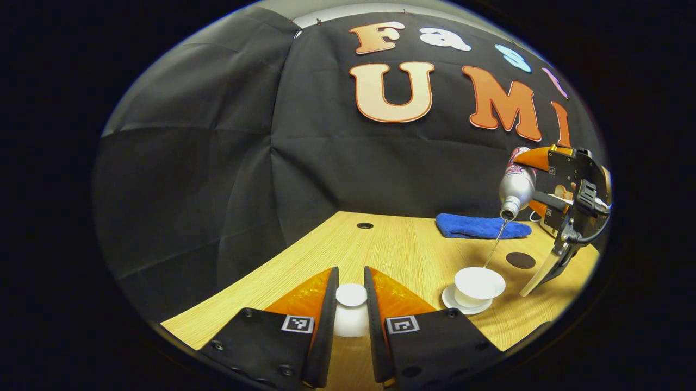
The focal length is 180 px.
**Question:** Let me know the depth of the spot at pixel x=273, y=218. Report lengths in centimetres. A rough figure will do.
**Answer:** 69

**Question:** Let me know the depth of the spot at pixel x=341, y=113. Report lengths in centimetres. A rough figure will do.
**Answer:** 60

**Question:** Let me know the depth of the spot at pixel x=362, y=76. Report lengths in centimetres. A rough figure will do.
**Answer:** 53

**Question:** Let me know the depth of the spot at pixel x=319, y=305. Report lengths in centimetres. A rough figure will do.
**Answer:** 9

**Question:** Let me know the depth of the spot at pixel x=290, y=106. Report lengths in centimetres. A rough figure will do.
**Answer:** 60

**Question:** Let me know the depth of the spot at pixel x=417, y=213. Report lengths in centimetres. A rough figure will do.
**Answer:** 66

